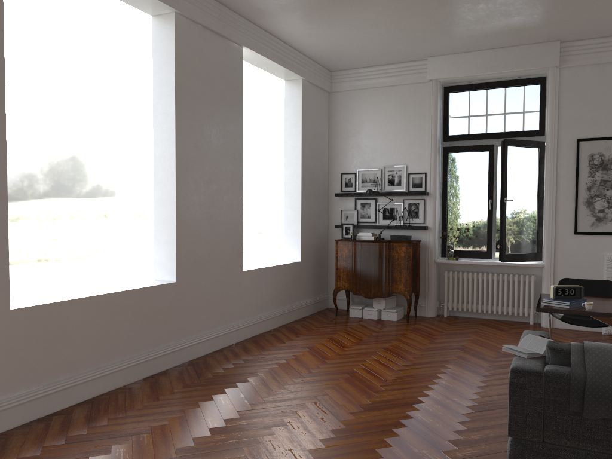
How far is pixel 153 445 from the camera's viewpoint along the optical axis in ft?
11.9

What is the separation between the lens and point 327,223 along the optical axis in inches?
355

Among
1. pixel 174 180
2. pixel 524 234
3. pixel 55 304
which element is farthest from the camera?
pixel 524 234

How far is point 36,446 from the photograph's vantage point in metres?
3.61

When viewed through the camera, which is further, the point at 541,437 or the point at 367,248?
the point at 367,248

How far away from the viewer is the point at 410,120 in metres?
8.34

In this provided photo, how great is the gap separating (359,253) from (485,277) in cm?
195

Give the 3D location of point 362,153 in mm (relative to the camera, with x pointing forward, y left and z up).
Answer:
(8716, -929, 1444)

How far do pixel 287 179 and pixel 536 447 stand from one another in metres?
5.69

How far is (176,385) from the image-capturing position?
4.92 metres

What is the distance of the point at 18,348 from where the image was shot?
395 centimetres

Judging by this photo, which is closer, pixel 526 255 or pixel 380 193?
pixel 526 255

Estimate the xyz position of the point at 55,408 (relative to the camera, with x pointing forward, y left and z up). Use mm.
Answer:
(4234, 2003, -1338)

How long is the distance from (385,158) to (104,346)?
5426 mm

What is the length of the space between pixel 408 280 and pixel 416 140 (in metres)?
2.24

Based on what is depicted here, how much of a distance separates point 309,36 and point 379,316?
4.20 meters

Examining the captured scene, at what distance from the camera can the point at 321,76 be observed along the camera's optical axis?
853 centimetres

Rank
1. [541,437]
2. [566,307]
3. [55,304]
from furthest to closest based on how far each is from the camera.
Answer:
1. [566,307]
2. [55,304]
3. [541,437]

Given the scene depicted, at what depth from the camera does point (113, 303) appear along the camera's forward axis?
477 centimetres

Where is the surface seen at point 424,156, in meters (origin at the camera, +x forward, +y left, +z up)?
(8.26, -1.85, 1.32)

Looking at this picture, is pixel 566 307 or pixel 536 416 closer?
pixel 536 416

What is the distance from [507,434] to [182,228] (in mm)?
3624

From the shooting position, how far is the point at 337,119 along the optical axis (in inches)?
350
